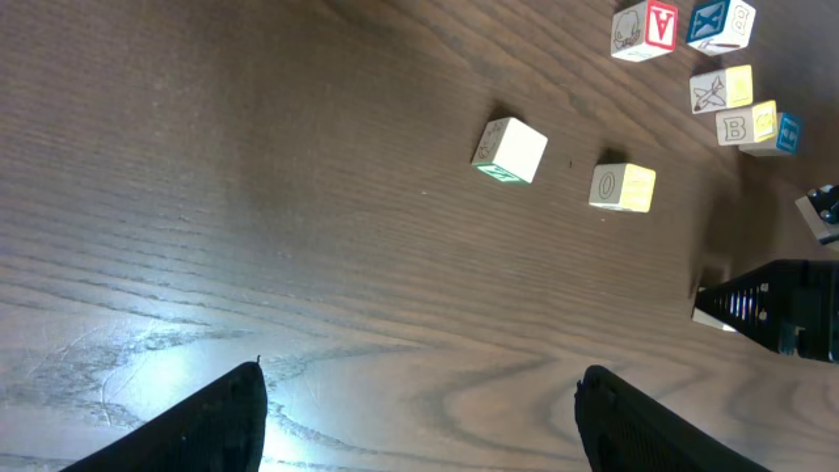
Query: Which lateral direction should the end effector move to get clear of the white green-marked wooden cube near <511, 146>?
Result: Left
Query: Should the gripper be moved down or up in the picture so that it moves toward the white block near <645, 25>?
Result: Up
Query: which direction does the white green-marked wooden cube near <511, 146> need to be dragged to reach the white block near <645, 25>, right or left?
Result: Right
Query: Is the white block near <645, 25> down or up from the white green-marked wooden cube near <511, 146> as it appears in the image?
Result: Up
